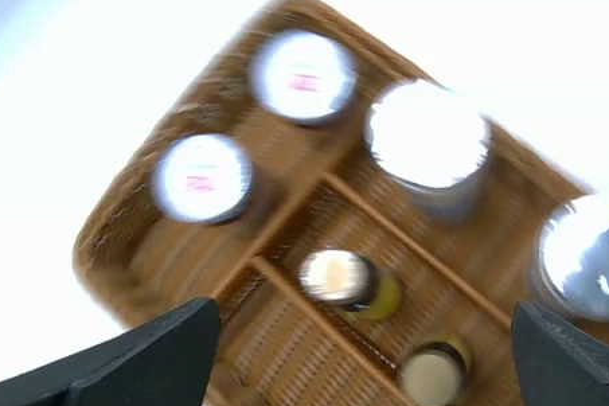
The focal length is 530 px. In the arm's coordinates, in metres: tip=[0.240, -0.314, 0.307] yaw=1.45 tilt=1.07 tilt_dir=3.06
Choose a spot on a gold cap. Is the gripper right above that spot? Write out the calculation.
Gold cap: pixel (332, 274)
Going straight down, the gripper lands at: (406, 336)
Offset right in the image ≈ -0.033 m
Offset up in the image ≈ 0.029 m
Image right, in the arm's axes = (cos(yaw), sin(yaw)) = (cos(1.45), sin(1.45)) = (0.121, 0.993)
Image up, in the arm's axes = (-sin(yaw), cos(yaw)) = (-0.993, 0.121)
Move = offset right × image right + offset up × image up = -0.033 × (0.121, 0.993) + 0.029 × (-0.993, 0.121) = (-0.033, -0.029) m
New position = tip + move = (0.240, -0.314) + (-0.033, -0.029) = (0.207, -0.343) m
Length of the move = √((-0.033)² + (-0.029)²) = 0.044 m
Lined up (within 0.02 m)? 0.044 ≥ 0.02, so no
